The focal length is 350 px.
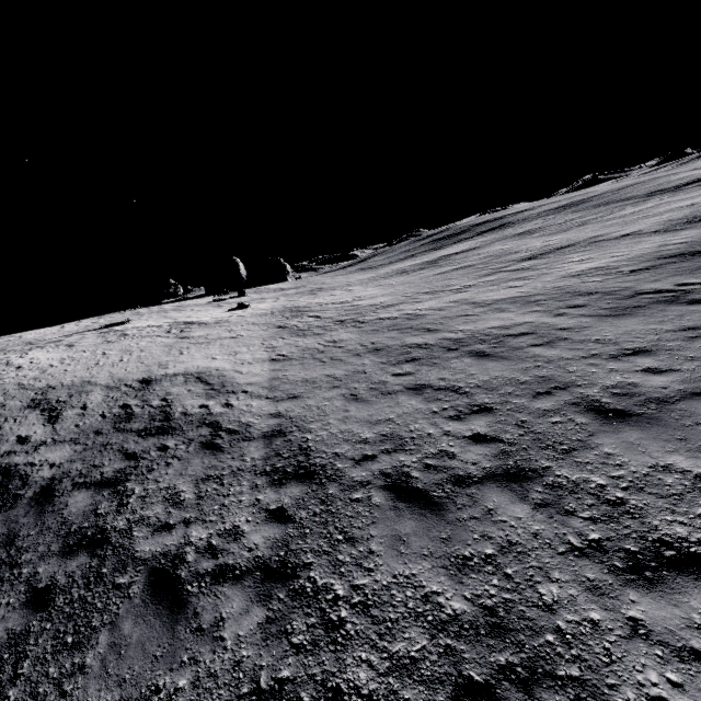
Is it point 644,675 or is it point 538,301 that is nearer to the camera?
point 644,675

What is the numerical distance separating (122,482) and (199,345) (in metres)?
12.4

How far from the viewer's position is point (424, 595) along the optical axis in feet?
14.4

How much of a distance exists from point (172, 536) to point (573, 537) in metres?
6.57

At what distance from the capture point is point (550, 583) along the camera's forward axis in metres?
4.11

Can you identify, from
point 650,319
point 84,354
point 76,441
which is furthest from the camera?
point 84,354

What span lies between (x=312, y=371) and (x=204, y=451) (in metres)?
4.87

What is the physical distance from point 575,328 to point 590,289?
14.3 feet

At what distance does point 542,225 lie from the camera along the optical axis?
4594 cm

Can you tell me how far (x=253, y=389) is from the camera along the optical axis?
41.4 feet

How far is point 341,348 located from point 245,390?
14.3 feet

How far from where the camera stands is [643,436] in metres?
5.82

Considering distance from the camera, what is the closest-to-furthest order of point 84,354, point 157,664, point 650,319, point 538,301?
point 157,664 → point 650,319 → point 538,301 → point 84,354

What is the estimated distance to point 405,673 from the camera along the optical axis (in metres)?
3.69

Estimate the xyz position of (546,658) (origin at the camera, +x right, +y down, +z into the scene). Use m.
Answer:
(1.94, 3.06, 3.48)

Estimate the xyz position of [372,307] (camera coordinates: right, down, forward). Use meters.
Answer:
(1.44, -2.77, 22.47)

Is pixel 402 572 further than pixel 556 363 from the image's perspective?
No

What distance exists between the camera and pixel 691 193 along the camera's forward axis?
30.6 meters

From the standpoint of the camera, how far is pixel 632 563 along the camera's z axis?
13.3 ft

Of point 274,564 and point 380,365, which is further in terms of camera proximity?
point 380,365

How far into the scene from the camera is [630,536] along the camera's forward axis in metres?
4.36

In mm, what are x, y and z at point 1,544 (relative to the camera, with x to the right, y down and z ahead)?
(-7395, 4121, 7430)

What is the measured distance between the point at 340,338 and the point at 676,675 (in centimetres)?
1424
